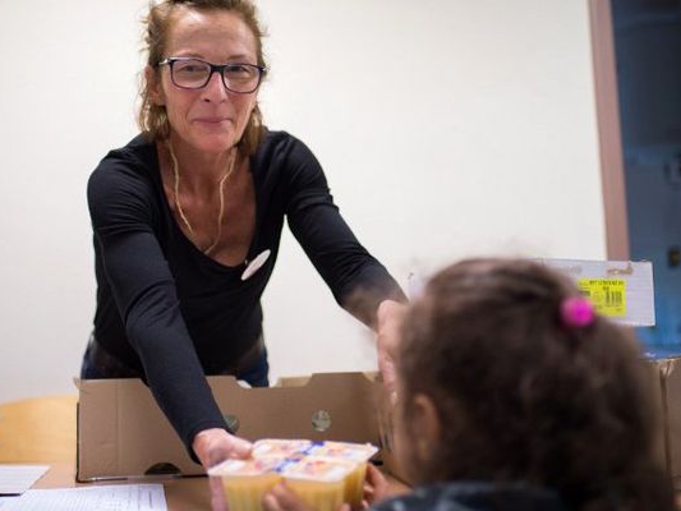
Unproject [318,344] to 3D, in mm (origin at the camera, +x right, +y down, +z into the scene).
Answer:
(-66, 271, 2241)

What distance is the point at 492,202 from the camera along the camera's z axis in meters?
2.34

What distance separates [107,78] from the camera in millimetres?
2192

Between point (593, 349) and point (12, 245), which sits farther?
point (12, 245)

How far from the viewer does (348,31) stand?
7.54ft

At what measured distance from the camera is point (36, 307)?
2.11 meters

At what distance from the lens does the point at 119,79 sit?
2.20 metres

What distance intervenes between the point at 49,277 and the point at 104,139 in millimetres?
435

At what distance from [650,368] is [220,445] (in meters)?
0.61

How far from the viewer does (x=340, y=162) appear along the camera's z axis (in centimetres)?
228

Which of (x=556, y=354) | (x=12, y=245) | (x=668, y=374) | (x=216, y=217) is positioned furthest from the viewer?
(x=12, y=245)

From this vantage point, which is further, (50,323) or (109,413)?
(50,323)

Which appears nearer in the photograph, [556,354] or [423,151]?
[556,354]

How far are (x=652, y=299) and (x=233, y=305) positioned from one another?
76 cm

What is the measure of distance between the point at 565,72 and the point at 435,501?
2.11 metres

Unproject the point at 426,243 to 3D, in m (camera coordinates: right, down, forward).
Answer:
(0.27, -0.04, 2.31)

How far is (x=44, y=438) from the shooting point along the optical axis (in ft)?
5.56

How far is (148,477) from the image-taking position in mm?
1188

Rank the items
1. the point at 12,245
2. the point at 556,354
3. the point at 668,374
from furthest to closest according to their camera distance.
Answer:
the point at 12,245
the point at 668,374
the point at 556,354

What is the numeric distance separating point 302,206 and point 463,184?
3.45 ft

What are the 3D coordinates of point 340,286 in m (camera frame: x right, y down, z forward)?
(0.00, 0.06, 1.31)

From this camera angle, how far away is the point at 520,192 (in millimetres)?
2358

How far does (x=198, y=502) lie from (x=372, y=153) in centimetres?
146
